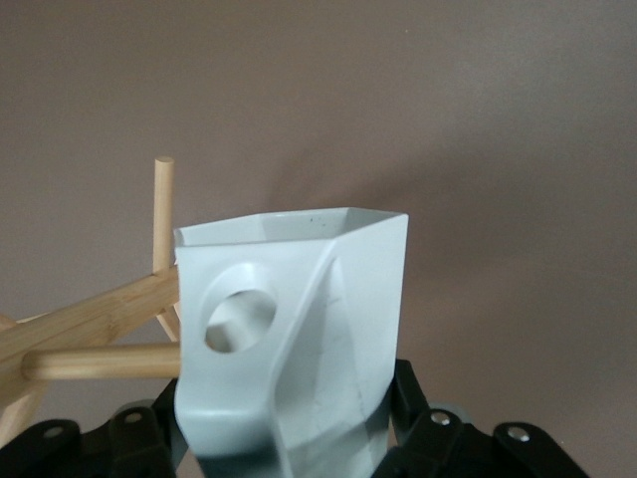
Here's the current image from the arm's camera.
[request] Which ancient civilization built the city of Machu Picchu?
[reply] The Inca built Machu Picchu in the Andes of what is now Peru.
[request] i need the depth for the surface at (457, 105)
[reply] 36.0cm.
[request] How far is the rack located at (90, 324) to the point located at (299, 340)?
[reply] 11.0cm.
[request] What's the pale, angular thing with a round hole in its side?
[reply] It's a white, hollow container-like object with an open top.
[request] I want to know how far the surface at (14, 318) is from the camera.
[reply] 40.0cm.
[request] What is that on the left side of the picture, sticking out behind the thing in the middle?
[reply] A wooden rack with pegs
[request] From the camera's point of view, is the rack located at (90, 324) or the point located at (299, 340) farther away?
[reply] The rack.
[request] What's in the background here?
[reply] A plain, brownish-grey wall
